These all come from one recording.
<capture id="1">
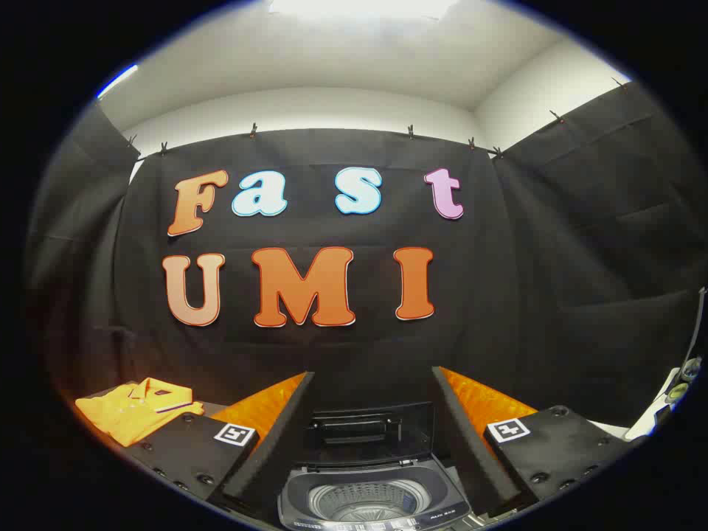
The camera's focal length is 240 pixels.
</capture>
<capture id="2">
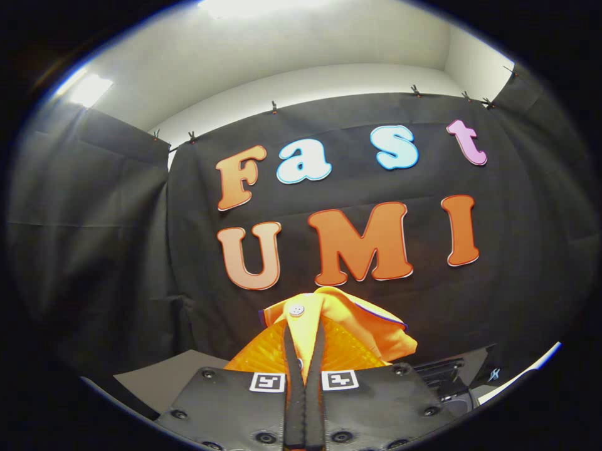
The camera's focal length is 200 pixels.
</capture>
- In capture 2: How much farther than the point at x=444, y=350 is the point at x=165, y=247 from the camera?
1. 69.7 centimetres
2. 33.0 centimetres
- 2.
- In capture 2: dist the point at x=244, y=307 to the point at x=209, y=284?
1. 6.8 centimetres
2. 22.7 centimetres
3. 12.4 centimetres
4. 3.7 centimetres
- 2.
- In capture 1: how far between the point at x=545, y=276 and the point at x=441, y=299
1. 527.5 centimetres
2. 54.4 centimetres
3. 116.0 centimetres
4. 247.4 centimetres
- 2.
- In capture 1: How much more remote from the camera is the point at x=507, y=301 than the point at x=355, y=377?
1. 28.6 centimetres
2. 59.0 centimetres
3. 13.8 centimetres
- 3.
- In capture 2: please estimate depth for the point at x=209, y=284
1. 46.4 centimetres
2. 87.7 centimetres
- 2.
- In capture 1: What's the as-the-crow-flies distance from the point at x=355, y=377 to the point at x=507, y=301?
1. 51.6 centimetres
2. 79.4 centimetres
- 2.
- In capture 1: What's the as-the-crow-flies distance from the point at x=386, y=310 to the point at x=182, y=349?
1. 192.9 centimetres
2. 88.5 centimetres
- 2.
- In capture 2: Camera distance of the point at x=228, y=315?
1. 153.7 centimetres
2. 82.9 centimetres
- 2.
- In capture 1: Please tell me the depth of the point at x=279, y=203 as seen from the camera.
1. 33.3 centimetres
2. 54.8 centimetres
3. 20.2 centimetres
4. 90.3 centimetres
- 4.
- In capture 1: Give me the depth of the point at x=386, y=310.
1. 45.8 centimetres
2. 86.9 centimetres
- 2.
